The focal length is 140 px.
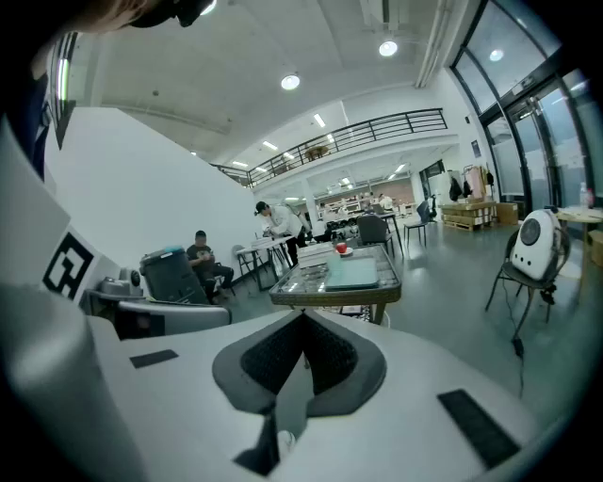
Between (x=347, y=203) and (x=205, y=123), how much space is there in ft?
20.53

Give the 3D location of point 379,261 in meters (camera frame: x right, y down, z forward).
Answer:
(0.432, 0.116, 0.744)

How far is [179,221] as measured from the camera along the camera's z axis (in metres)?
1.90

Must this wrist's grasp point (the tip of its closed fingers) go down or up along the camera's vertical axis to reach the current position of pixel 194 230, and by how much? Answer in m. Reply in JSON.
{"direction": "up", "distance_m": 0.235}

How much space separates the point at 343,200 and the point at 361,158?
5.003ft

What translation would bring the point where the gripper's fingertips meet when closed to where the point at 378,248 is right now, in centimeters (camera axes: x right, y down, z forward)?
(54.9, 0.0, 84.5)

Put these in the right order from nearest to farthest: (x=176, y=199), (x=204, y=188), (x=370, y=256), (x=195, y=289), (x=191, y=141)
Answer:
(x=370, y=256) < (x=195, y=289) < (x=176, y=199) < (x=204, y=188) < (x=191, y=141)

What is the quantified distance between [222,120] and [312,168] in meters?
4.16

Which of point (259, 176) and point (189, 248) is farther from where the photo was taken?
point (259, 176)

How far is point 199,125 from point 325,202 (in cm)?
584.9

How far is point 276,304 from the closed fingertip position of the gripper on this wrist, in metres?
0.66

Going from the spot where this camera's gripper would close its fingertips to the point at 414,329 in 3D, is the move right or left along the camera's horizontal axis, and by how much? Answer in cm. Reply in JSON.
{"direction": "right", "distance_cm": 88.8}

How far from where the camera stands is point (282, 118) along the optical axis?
14.480 feet

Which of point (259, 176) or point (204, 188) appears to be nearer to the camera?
point (204, 188)

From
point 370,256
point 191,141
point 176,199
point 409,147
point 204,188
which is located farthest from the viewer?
point 191,141

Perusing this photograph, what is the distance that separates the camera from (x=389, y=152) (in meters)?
3.50

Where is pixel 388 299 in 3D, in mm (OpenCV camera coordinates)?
(337, 232, 487)

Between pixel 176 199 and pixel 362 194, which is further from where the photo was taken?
pixel 362 194

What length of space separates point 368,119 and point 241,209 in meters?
4.97

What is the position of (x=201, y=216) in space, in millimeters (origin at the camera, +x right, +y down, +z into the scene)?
(-1879, -457, 2312)

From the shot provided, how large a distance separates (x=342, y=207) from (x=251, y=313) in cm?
428.2

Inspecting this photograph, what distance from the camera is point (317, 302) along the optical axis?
1.967ft

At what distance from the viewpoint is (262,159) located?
6.28m

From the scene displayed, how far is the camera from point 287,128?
5307 millimetres

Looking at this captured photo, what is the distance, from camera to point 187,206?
2055 millimetres

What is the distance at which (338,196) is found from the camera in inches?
193.35

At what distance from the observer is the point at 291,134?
18.345 feet
